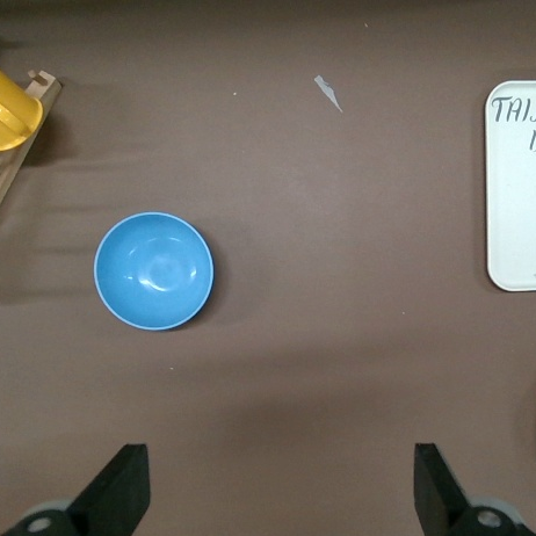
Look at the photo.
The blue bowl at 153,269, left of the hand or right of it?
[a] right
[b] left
[b] left
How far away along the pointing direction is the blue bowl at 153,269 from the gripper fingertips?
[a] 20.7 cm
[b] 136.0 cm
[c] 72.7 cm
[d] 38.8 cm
[d] 38.8 cm
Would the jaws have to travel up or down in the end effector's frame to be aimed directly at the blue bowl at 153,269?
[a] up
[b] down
[a] up
